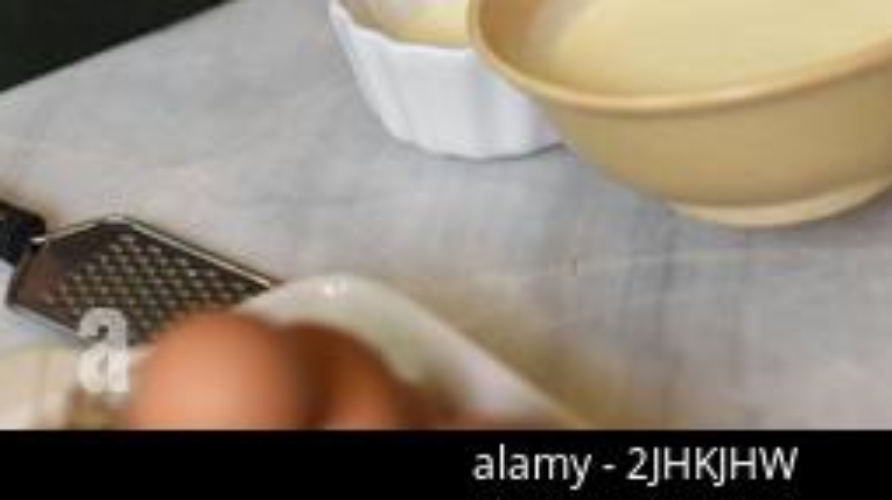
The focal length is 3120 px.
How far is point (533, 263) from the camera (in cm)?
105.7
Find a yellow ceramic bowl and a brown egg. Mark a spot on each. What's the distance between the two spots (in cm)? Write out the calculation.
Yellow ceramic bowl: at (792, 110), depth ≈ 98.5 cm
Brown egg: at (222, 379), depth ≈ 85.4 cm
Offset across the image ≈ 17.6 cm
Depth offset = 98.5 − 85.4 = 13.1 cm
Straight-line distance = √(offset across the image² + depth offset²) = √(17.6² + 13.1²) = 21.9 cm
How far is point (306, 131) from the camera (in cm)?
112.9
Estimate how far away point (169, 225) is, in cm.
107.9
